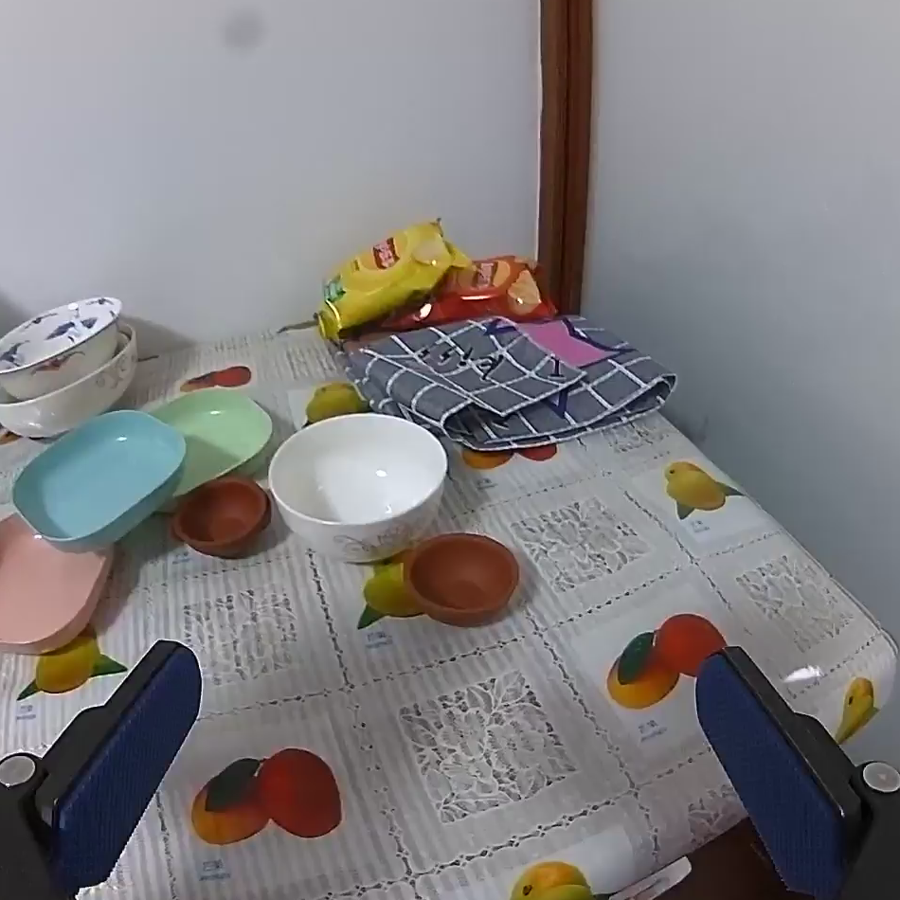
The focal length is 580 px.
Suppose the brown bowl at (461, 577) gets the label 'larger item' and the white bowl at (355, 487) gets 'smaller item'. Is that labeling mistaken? yes
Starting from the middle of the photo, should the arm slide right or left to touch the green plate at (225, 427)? left
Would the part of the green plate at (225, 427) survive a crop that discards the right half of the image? yes
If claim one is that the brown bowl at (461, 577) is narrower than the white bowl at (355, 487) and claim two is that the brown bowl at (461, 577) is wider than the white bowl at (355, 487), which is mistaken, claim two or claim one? claim two
